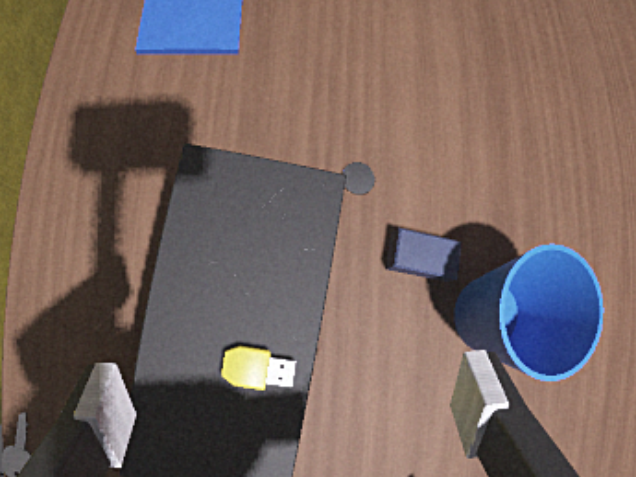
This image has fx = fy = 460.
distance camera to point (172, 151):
29 cm.
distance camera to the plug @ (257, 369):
20 cm.
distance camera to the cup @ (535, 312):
29 cm.
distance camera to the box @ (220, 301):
21 cm.
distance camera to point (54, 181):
28 cm.
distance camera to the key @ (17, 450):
24 cm.
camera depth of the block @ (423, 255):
29 cm.
